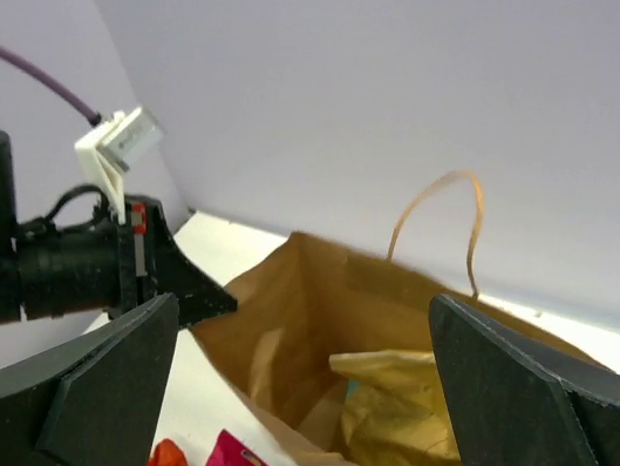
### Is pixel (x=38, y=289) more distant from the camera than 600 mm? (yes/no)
no

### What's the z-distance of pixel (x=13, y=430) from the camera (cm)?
around 6 cm

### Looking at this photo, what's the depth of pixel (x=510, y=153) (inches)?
around 21 in

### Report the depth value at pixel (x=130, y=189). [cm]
around 85 cm

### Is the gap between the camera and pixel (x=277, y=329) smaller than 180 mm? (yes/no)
no

